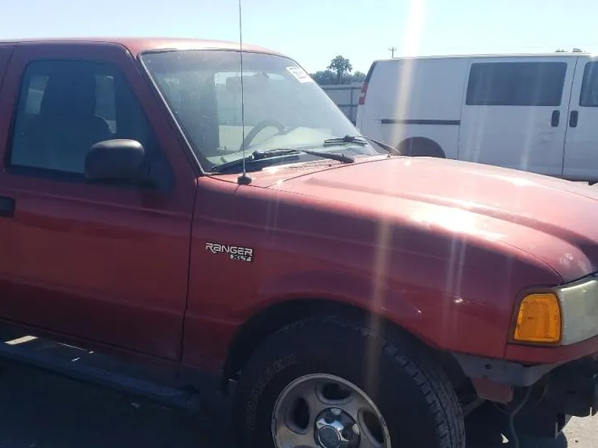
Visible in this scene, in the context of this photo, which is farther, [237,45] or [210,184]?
[237,45]

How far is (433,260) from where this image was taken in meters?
3.12

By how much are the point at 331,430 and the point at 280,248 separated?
2.51ft

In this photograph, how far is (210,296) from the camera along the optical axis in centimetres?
359

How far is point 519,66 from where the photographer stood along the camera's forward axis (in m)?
13.1

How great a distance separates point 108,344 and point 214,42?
174 centimetres

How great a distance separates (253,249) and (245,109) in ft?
3.34

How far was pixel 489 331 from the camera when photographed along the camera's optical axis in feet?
9.95

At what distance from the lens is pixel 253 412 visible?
3.46 meters

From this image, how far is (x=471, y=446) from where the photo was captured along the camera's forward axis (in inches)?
170

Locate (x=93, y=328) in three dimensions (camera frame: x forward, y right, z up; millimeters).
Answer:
(4016, -1007, -507)

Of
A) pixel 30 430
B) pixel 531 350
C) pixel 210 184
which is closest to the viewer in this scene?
pixel 531 350

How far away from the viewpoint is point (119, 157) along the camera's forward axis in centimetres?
347

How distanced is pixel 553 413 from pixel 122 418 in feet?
7.86

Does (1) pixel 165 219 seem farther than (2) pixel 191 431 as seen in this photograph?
No

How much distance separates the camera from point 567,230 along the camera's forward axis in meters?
3.37

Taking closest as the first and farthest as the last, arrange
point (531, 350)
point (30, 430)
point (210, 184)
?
1. point (531, 350)
2. point (210, 184)
3. point (30, 430)

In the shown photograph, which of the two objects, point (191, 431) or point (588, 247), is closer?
point (588, 247)

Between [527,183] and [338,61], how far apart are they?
44307 mm

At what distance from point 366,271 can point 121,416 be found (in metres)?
2.12

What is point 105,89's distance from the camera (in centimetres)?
410

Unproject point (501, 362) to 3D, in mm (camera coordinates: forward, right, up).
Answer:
(3060, 725, -501)

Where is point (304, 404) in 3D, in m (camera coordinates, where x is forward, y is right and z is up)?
(3.48, 0.02, -0.76)
